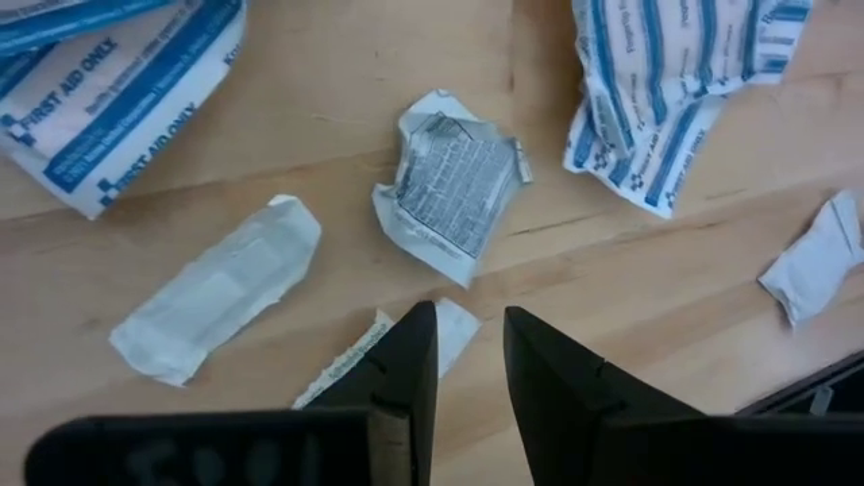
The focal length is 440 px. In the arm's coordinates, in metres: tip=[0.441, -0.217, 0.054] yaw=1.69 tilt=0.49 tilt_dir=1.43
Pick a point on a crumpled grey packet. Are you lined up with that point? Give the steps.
Crumpled grey packet: at (452, 182)
Where the gripper would land: (421, 267)
Error right in the image ≈ 0.008 m
Error up in the image ≈ 0.027 m
Image right, in the arm's axes = (cos(yaw), sin(yaw)) = (cos(1.69), sin(1.69)) = (-0.119, 0.993)
Image up, in the arm's axes = (-sin(yaw), cos(yaw)) = (-0.993, -0.119)
Move = error right * image right + error up * image up = 0.008 * (-0.119, 0.993) + 0.027 * (-0.993, -0.119) = (-0.028, 0.005) m
New position = tip + move = (0.441, -0.217) + (-0.028, 0.005) = (0.413, -0.212) m
Distance to move = sqrt((-0.028)^2 + 0.005^2) = 0.028 m
Lined up (within 0.02 m)? 0.028 >= 0.02, so no
